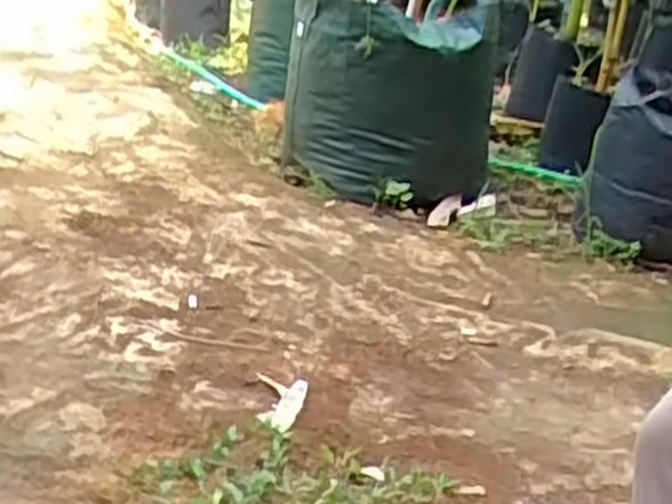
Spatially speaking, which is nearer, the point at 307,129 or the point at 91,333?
the point at 91,333

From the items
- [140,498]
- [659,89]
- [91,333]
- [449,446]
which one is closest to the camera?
[140,498]

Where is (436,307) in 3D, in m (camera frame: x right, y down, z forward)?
(0.160, 0.089, 1.507)

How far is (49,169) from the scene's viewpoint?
194.5 centimetres

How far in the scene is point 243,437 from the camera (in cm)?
111.3

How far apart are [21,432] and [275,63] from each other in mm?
1704

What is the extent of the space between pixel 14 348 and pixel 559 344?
78.1 centimetres

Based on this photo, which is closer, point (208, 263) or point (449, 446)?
point (449, 446)

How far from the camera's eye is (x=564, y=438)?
1.212m

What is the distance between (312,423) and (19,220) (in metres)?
0.766

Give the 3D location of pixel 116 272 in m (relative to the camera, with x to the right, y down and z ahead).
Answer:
(-0.344, 0.032, 1.501)

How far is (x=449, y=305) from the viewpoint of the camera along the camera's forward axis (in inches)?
59.92

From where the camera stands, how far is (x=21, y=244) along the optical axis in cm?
157.1

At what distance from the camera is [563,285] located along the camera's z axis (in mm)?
1645

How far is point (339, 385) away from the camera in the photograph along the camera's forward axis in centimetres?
126.7

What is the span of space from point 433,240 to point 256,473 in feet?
2.675

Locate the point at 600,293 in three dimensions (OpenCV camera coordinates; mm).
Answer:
(457, 71, 1632)

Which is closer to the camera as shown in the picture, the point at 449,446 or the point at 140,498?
the point at 140,498

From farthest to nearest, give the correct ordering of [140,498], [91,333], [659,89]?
[659,89] → [91,333] → [140,498]

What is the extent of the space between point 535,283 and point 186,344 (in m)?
0.646

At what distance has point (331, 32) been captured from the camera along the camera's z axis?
6.384ft

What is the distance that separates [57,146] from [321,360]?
40.36 inches

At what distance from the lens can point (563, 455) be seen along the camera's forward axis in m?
1.173
